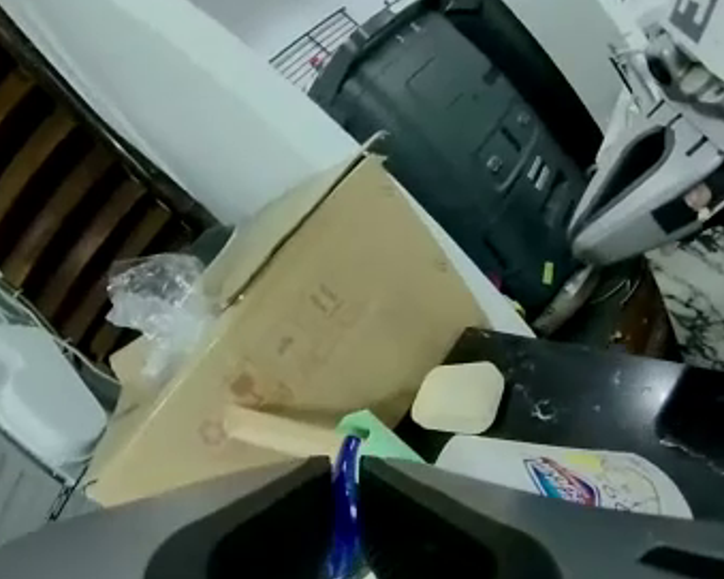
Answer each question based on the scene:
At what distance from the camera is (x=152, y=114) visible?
938mm

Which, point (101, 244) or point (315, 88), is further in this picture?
point (101, 244)

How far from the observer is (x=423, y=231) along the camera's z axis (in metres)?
0.397

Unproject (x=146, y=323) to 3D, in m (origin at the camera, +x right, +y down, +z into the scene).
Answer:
(-0.300, 0.047, 0.395)

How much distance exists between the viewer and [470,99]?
2.580ft

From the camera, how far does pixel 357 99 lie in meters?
0.724

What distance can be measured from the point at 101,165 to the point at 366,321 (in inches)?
67.60

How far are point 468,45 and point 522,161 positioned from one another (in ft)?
1.253

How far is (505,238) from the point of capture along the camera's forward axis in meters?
0.862

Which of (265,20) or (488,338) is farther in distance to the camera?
(265,20)

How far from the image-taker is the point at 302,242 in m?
0.318

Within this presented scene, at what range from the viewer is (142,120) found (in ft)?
3.692

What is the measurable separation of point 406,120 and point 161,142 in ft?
3.831

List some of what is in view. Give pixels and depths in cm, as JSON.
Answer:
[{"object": "blue pump", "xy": [342, 503], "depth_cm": 9.9}]

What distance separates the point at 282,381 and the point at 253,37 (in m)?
6.104

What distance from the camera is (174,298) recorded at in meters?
0.414

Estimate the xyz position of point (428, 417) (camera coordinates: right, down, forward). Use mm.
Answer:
(75, 143, 344)

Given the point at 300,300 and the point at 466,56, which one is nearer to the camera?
the point at 300,300
